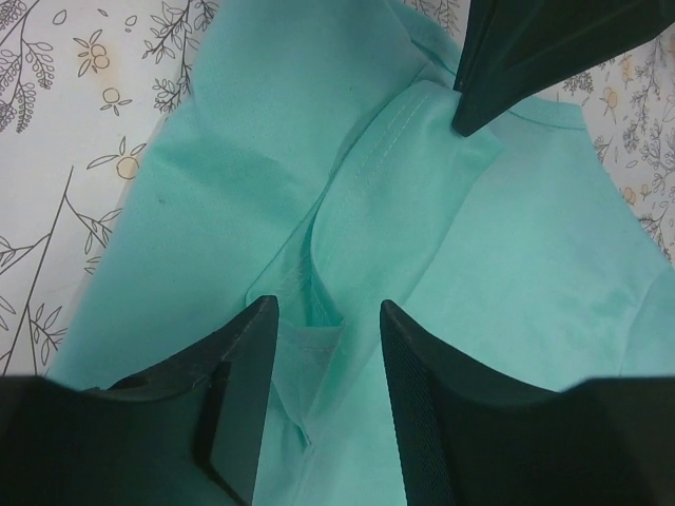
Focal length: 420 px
Query: How much distance separates the camera from the point at (592, 100)? In millimetres, please. Use a full sentence.
Result: Seen from the camera, the point at (592, 100) lies at a depth of 271 millimetres.
Query: Estimate depth: the point at (77, 92). In millimetres, please. Use a full sentence.
Result: The point at (77, 92) sits 150 millimetres from the camera.
Query: Work out how far the point at (146, 148) is from the camera's viewpoint. In millimetres, please. Use a full sentence.
Result: The camera is separated from the point at (146, 148) by 160 millimetres.
